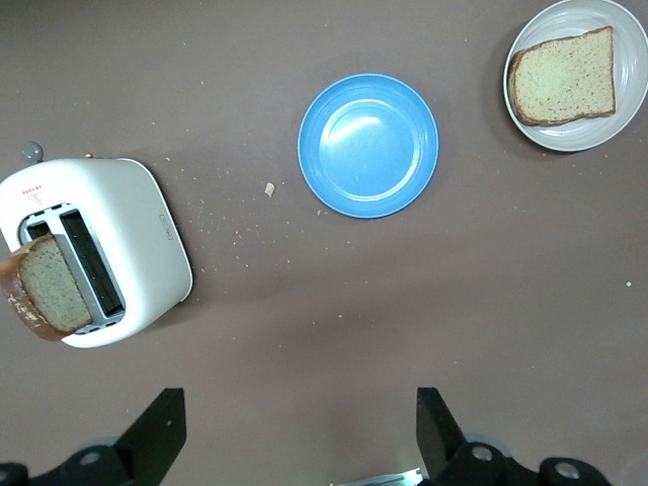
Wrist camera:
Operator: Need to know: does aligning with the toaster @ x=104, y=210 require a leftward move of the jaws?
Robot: yes
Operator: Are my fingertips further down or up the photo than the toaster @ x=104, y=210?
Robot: Down.
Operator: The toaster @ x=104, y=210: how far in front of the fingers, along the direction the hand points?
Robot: About 285 mm.
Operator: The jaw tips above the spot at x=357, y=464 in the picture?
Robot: Yes.
